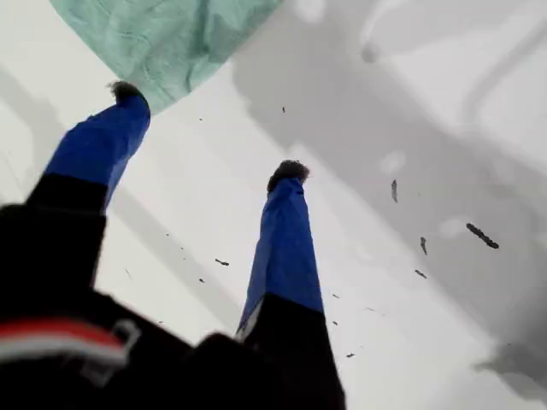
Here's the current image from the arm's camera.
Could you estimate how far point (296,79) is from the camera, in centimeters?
18.0 cm
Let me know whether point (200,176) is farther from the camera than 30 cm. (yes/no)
no
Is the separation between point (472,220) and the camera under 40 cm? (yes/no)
yes
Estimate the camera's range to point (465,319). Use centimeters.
19.6 cm
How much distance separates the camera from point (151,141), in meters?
0.254 m
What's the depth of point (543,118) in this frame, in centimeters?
14.4 cm
